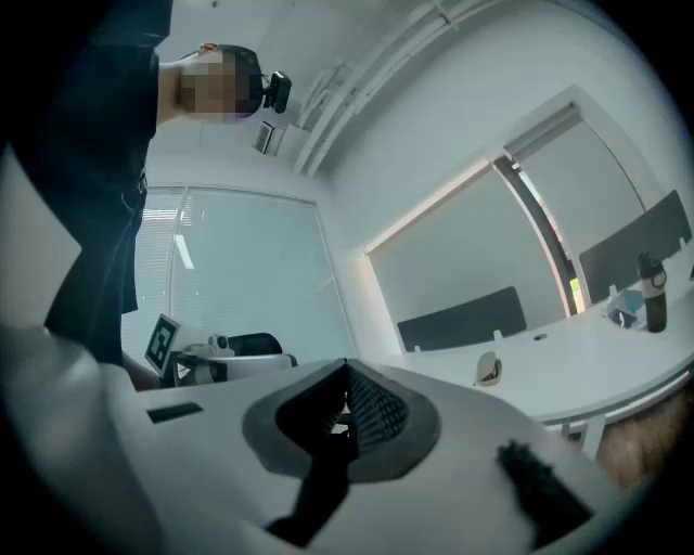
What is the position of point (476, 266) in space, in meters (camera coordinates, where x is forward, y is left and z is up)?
(0.847, -0.790, 0.059)

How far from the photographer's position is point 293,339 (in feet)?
3.188

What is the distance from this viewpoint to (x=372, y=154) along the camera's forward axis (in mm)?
1279

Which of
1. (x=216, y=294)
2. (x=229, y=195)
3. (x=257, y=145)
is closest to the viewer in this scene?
(x=216, y=294)

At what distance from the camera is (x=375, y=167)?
126.3 cm

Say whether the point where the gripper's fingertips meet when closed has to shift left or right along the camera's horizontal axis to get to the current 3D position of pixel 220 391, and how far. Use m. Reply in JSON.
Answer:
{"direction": "left", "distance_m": 0.046}

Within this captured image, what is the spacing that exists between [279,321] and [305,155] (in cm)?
153.2

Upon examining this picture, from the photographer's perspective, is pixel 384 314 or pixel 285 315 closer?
pixel 285 315

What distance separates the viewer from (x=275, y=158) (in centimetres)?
145.7

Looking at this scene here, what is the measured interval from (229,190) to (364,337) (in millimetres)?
1601

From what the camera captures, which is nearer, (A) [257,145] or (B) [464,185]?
(B) [464,185]

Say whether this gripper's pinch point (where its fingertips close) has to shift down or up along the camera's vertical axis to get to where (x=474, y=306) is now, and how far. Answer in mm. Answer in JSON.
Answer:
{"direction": "down", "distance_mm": 110}

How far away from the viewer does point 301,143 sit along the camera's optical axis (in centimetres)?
142.8

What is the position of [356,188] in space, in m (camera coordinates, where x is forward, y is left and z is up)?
(1.455, -0.084, 0.843)

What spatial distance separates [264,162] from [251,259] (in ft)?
3.690

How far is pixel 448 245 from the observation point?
0.980 metres

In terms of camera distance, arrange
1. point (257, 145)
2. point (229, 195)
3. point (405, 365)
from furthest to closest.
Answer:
point (257, 145) > point (229, 195) > point (405, 365)

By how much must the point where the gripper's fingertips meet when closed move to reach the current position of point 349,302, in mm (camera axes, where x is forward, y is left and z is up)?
(1178, -25, -163)

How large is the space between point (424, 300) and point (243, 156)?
82.32 inches

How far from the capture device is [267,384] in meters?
0.064

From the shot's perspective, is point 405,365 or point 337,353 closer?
point 405,365

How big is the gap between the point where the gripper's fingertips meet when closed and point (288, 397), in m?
0.053

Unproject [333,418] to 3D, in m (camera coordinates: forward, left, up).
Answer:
(0.084, 0.009, -0.091)

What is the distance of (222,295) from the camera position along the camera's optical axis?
819 mm

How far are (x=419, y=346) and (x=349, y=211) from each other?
4.282ft

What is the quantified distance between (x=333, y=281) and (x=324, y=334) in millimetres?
424

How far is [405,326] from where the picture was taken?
108.3 cm
